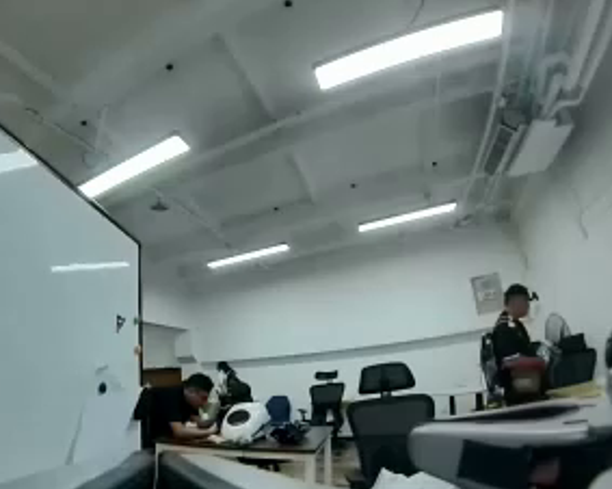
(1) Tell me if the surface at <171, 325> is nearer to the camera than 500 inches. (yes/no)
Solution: yes
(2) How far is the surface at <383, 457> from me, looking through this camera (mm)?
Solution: 1860
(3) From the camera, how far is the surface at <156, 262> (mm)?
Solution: 5484
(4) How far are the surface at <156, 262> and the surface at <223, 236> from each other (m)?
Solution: 1.48
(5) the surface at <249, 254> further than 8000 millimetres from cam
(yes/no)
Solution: no
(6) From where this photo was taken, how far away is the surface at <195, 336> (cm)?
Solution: 610
